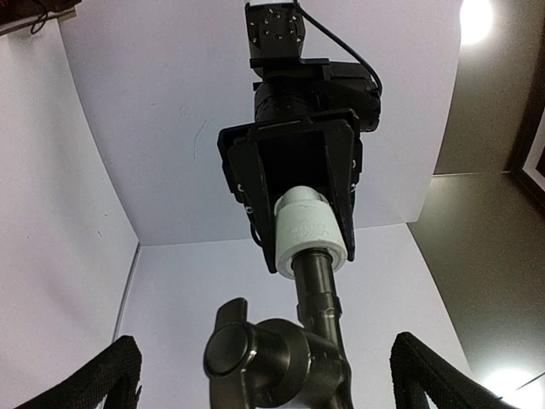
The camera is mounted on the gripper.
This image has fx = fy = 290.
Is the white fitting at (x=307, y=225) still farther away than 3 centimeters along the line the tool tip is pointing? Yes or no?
Yes.
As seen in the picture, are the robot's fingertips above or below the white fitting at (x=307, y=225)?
In the picture, the robot's fingertips are below the white fitting at (x=307, y=225).
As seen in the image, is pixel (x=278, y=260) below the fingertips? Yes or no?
No.
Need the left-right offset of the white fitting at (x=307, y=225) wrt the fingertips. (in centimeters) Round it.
Around 2 centimeters right.
